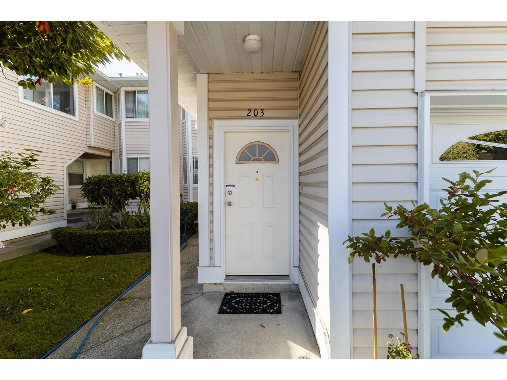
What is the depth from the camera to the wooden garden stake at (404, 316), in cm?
132.6
